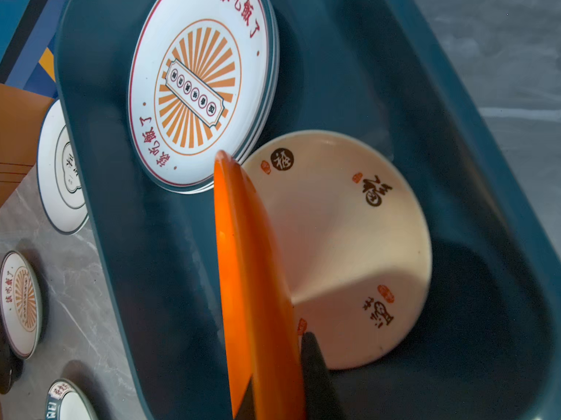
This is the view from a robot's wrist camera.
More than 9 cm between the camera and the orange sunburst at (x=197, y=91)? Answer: yes
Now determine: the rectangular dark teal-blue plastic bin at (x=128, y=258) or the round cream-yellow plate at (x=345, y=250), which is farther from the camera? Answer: Farther: the rectangular dark teal-blue plastic bin
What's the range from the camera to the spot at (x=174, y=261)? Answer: 23.9 cm.
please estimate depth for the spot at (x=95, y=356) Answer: Maybe 36.7 cm.
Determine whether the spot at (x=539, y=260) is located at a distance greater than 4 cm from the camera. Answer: yes
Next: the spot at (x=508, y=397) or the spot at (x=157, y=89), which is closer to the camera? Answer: The spot at (x=508, y=397) is closer.
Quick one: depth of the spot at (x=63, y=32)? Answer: 22.0 cm from the camera.
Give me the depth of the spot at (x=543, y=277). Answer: That's 7.1 cm.
